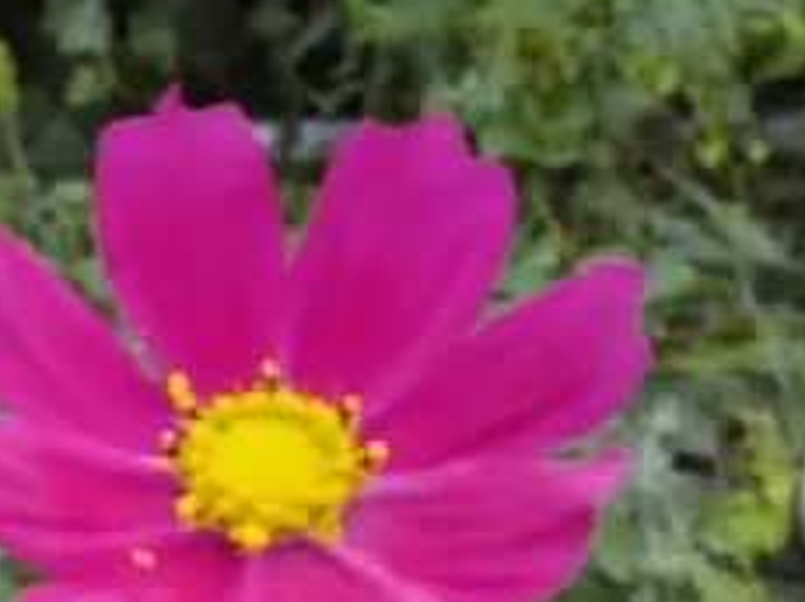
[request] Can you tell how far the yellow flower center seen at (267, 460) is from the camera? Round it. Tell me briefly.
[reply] About 17 inches from the camera.
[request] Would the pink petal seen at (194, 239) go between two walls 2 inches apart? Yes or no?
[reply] Yes.
